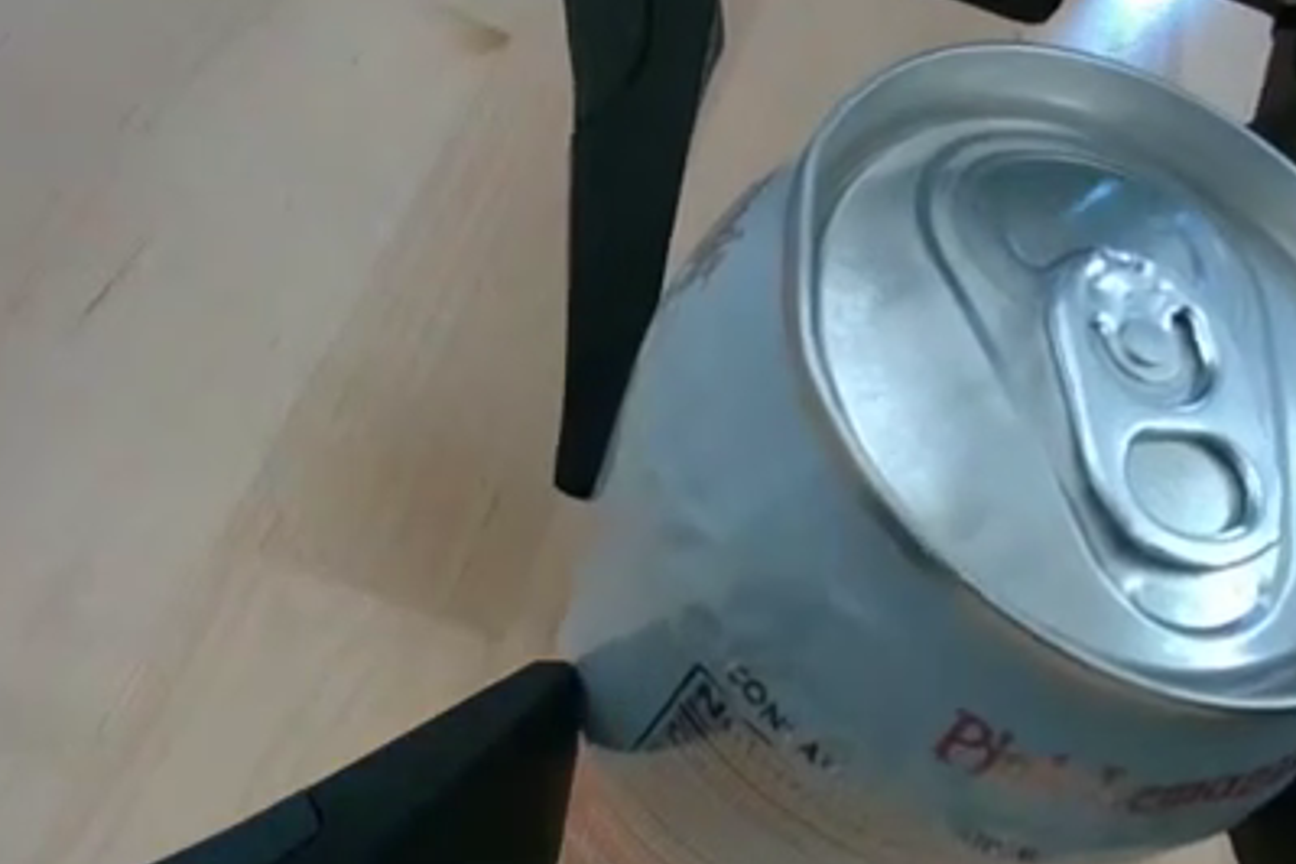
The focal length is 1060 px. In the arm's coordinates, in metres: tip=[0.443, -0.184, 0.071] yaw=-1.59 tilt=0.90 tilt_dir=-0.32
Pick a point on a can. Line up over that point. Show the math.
Can: at (1028, 547)
Where the gripper would land: (879, 704)
Error right in the picture: about -0.011 m (measured parallel to the ground, though from here the point appears right of the landing spot)
Error up in the picture: about -0.006 m (measured parallel to the ground, though from here the point appears above the landing spot)
Picture right, in the arm's axes = (cos(yaw), sin(yaw)) = (cos(-1.59), sin(-1.59)) = (-0.019, -1.000)
Picture up, in the arm's axes = (-sin(yaw), cos(yaw)) = (1.000, -0.019)
Move = error right * picture right + error up * picture up = -0.011 * (-0.019, -1.000) + (-0.006) * (1.000, -0.019) = (-0.006, 0.011) m
Goal = tip + move = (0.443, -0.184) + (-0.006, 0.011) = (0.437, -0.173) m
Length of the move = sqrt((-0.006)^2 + 0.011^2) = 0.013 m
Lined up before moving (within 0.02 m)? 0.013 < 0.02, so yes
